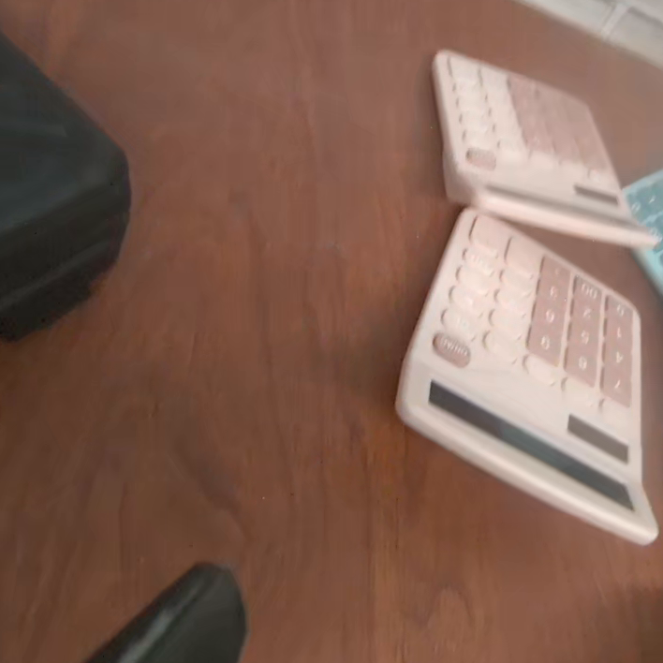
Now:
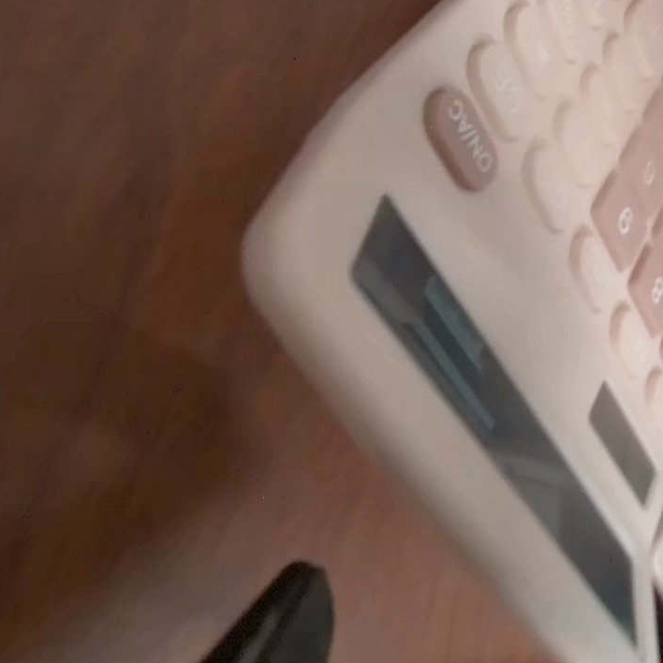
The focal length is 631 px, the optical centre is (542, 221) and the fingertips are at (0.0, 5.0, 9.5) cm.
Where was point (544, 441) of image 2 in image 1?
[551, 448]
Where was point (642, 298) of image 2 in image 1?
[575, 370]
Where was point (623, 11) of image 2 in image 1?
[502, 258]
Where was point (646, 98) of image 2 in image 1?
[533, 285]
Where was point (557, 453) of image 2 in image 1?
[560, 451]
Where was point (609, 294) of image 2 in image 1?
[554, 376]
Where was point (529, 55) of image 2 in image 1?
[463, 305]
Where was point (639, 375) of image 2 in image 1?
[591, 404]
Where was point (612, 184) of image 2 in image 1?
[532, 330]
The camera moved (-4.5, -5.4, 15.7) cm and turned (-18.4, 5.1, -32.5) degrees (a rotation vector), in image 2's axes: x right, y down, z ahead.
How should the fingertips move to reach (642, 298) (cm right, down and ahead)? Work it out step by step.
Same point in image 1: (575, 370)
Lens distortion: small
Without the rotation = (575, 370) rotated by (18.4, -5.1, 32.5) degrees = (493, 154)
Parallax in x = 493 − 642 = -149 px
Pixels from centre = 493 − 542 = -49 px
Depth = (focal length × move right − pixels from centre × move ahead) ÷ parallax = (631 × (-4.5) − (-49) × 15.7) ÷ (-149) = (-2839.5 − (-769.3)) ÷ (-149) = -2070.2 ÷ (-149) = 13.9 cm
Right of the camera = (x − centre x) × depth ÷ focal length = (642 − 542) × 13.9 ÷ 631 = 2.2 cm
Down from the camera = (y − centre y) × depth ÷ focal length = (298 − 221) × 13.9 ÷ 631 = 1.7 cm
Offset = (right, down, depth) − fingertips = (2.2, 1.7, 13.9) − (0.0, 5.0, 9.5) = (2.2, -3.3, 4.4) cm
Would the fingertips close on that exact spot? no
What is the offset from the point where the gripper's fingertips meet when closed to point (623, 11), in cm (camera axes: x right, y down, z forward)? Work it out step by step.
Same point in image 1: (502, 258)
Lens distortion: small
Without the rotation = (502, 258) rotated by (18.4, -5.1, 32.5) degrees = (489, 16)
Parallax in x = 489 − 623 = -134 px
Pixels from centre = 489 − 542 = -53 px
Depth = (focal length × move right − pixels from centre × move ahead) ÷ parallax = (631 × (-4.5) − (-53) × 15.7) ÷ (-134) = (-2839.5 − (-832.1)) ÷ (-134) = -2007.4 ÷ (-134) = 15.0 cm
Right of the camera ≈ 1.9 cm
Down from the camera ≈ -4.7 cm
Offset = (right, down, depth) − fingertips = (1.9, -4.7, 15.0) − (0.0, 5.0, 9.5) = (1.9, -9.7, 5.5) cm
Would the fingertips close on that exact spot? no
